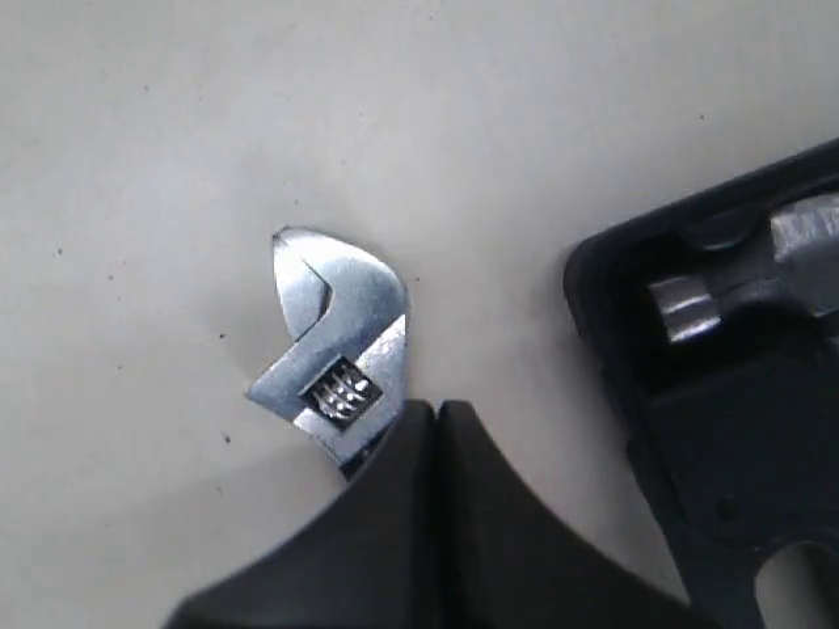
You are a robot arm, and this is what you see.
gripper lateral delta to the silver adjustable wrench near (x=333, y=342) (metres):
left: 0.024
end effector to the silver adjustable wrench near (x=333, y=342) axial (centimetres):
6.0
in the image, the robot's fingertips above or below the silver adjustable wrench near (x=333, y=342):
below
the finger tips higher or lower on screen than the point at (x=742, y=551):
higher
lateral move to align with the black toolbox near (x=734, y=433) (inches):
right: 2.9
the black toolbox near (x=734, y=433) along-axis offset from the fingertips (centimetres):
3.3
